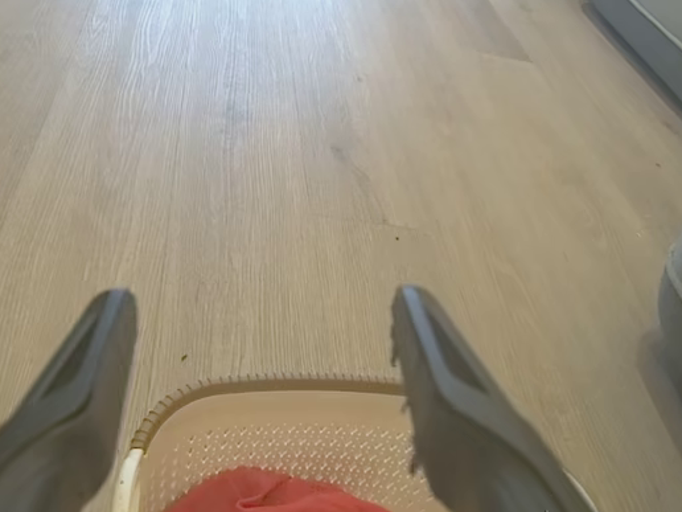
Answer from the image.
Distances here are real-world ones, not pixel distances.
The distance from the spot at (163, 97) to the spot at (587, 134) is 779 millimeters.
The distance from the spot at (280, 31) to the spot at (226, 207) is 564 millimeters.
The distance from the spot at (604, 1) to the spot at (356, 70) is 853 millimeters.
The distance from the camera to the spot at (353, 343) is 724 millimeters.
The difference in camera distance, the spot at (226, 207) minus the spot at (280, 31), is -415 millimeters.
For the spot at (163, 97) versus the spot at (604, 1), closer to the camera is the spot at (163, 97).
